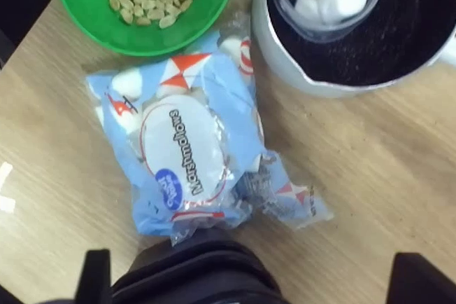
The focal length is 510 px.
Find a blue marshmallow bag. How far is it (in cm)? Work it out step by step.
Position in the image: (177, 108)
Endpoints: (168, 58), (236, 225)
Size in the image = sqrt((236 - 168)^2 + (225 - 58)^2) = 180 px
Physical size ≈ 16.1 cm
Distance from the camera = focal length * physical size / size in the image = 510 * 16.1 / 180 = 45.6 cm
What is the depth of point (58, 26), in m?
0.519
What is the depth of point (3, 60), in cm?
85.0
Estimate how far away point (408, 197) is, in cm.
52.0
